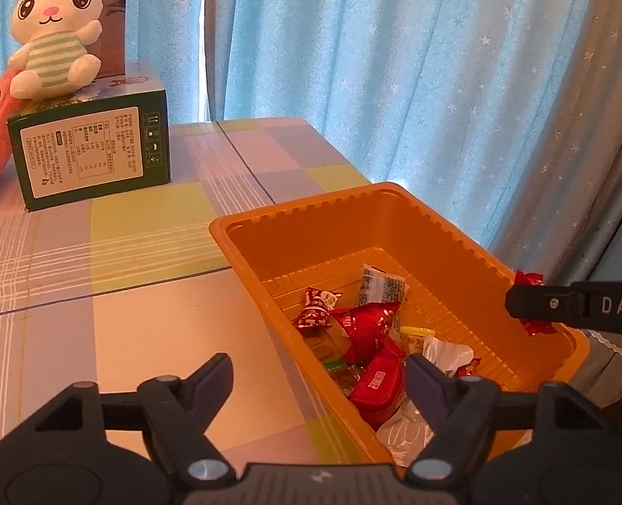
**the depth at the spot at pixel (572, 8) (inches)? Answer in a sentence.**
Measured from the camera, the spot at pixel (572, 8) is 22.7 in away.

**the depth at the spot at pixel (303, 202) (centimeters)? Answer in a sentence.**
The camera sees the spot at pixel (303, 202) at a depth of 35.2 cm.

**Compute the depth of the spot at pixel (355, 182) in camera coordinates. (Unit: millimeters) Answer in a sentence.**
Along the camera's viewing axis, the spot at pixel (355, 182) is 536 mm out.

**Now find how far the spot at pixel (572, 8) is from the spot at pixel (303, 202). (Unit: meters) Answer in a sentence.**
A straight line from the spot at pixel (303, 202) to the spot at pixel (572, 8) would be 0.808 m long.

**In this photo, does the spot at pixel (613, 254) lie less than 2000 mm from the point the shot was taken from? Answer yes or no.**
yes

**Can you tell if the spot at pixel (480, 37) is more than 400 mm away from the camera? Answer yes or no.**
yes

